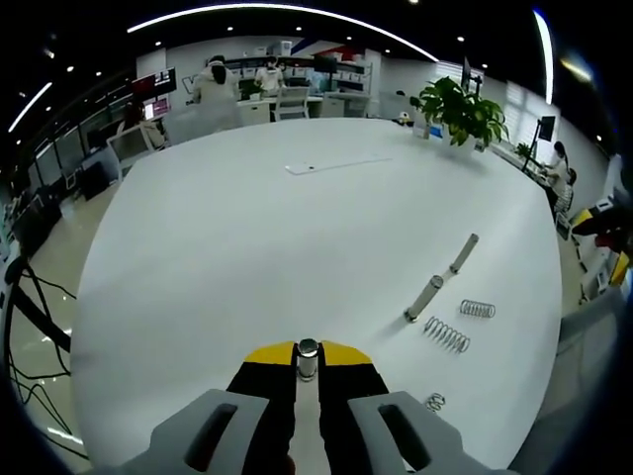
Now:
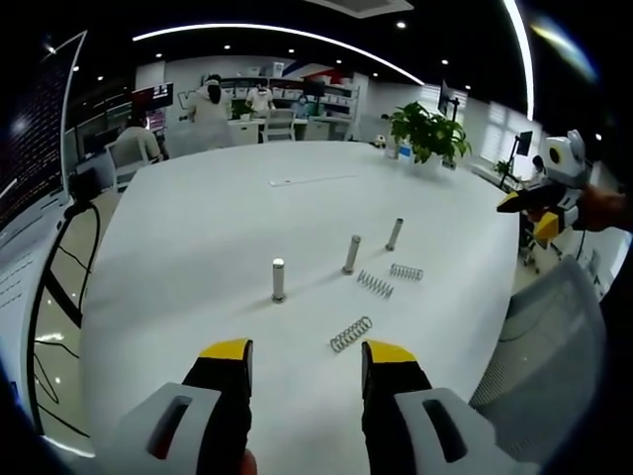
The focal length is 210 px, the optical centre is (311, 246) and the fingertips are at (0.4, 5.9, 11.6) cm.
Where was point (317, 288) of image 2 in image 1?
[380, 345]
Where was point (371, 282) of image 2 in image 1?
[441, 332]
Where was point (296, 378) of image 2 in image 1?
out of view
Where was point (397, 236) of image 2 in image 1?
[467, 255]
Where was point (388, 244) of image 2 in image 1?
[453, 265]
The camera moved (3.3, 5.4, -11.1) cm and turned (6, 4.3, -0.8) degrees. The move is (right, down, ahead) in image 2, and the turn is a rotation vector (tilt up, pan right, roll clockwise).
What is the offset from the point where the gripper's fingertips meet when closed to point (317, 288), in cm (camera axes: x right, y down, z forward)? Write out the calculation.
Match in image 1: (380, 345)
Lens distortion: too large to triangulate
Depth by eye ≈ 26.5 cm
Right of the camera = (x - centre x) * depth / focal length = (317 - 311) * 26.5 / 210 = 0.8 cm
Down from the camera = (y - centre y) * depth / focal length = (288 - 246) * 26.5 / 210 = 5.3 cm
Offset = (right, down, depth) - fingertips = (0.8, 5.3, 26.5) - (0.4, 5.9, 11.6) = (0.4, -0.6, 14.9) cm
Is that point where the fingertips would close? no
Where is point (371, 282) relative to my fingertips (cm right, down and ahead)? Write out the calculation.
Match in image 1: (441, 332)
Lens distortion: too large to triangulate
Depth by eye ≈ 28.0 cm
Right of the camera ≈ 8.3 cm
Down from the camera ≈ 5.0 cm
Offset = (right, down, depth) - fingertips = (8.3, 5.0, 28.0) - (0.4, 5.9, 11.6) = (7.9, -0.9, 16.4) cm
Is that point where the fingertips would close? no
